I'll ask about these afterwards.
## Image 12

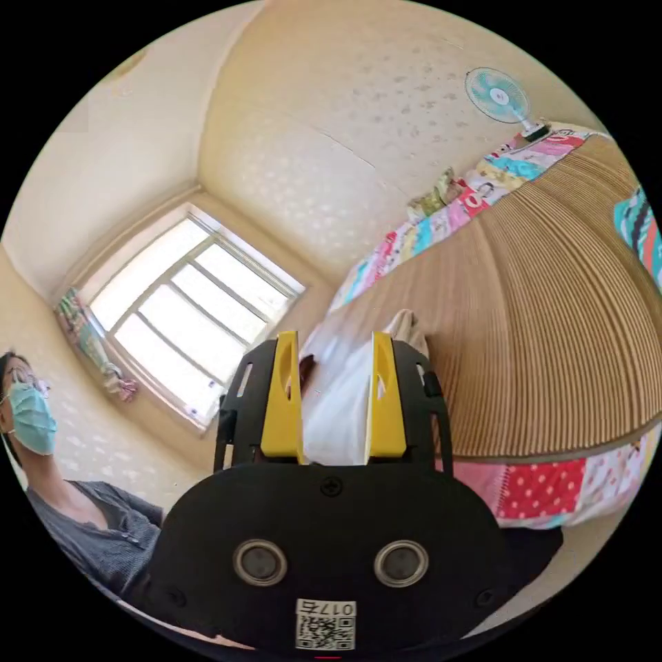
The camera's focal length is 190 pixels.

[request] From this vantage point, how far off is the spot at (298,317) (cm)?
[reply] Approximately 273 cm.
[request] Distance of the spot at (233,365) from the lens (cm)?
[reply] Approximately 250 cm.
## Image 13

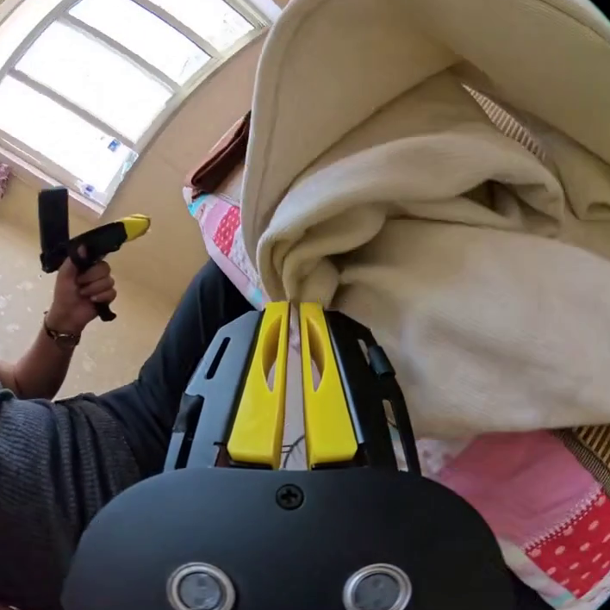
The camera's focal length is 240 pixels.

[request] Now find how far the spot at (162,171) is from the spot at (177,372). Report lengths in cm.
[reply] Approximately 191 cm.
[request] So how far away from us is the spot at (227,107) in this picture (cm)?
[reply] Approximately 155 cm.
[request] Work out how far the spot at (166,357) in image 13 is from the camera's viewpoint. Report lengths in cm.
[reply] Approximately 60 cm.
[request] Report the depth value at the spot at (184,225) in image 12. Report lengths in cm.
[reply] Approximately 257 cm.
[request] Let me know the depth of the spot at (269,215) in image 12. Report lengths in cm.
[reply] Approximately 245 cm.
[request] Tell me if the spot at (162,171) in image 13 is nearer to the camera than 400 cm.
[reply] Yes.
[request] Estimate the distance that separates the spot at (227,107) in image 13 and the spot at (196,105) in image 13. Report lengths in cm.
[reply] Approximately 26 cm.
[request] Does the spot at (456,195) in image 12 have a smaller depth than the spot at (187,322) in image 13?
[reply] No.
